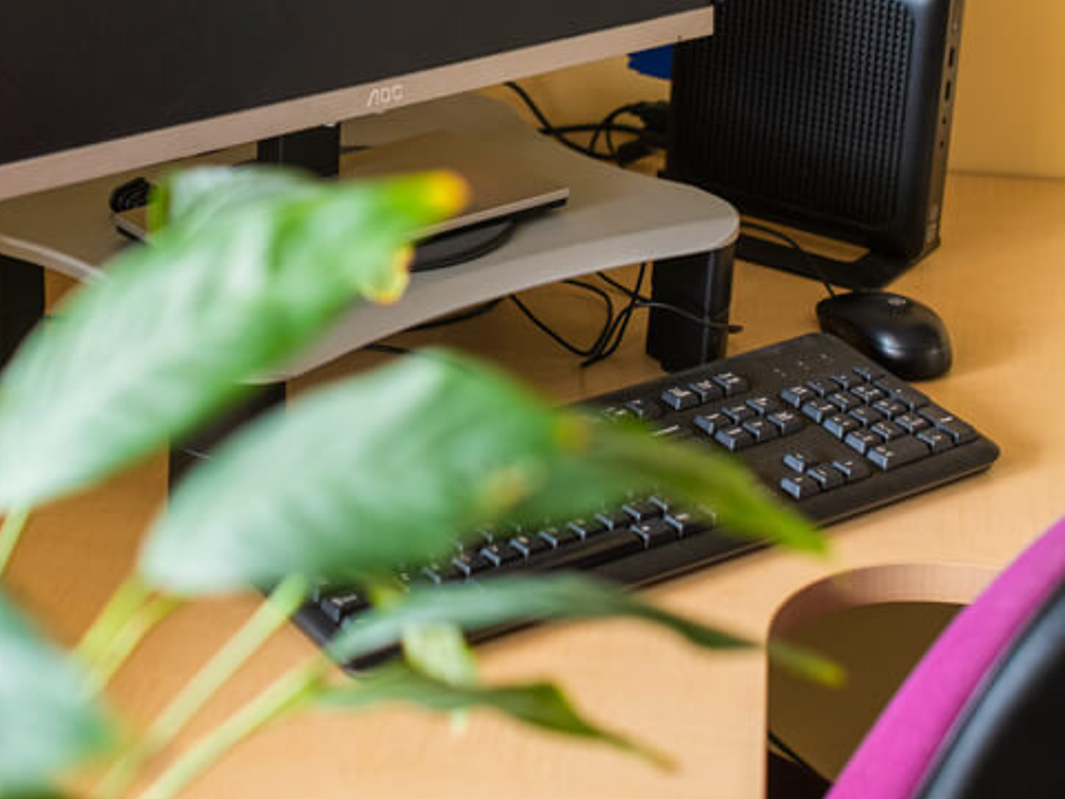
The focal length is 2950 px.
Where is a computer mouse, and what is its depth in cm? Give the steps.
Location: (891, 330)
Edges: (820, 302), (950, 359)
Size in the image = sqrt((950 - 820)^2 + (359 - 302)^2) = 142 px
Physical size: about 8.7 cm
Distance from the camera = focal length * physical size / size in the image = 2950 * 8.7 / 142 = 180.7 cm
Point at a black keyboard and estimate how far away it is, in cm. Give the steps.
Location: (769, 428)
Edges: (304, 614), (935, 401)
Size in the image = sqrt((935 - 304)^2 + (614 - 401)^2) = 666 px
Physical size: about 37.5 cm
Distance from the camera = focal length * physical size / size in the image = 2950 * 37.5 / 666 = 166.1 cm
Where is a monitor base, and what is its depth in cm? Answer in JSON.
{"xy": [435, 295], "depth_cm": 167.0}
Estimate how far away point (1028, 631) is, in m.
1.305
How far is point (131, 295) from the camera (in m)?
0.992
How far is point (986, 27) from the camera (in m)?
2.124
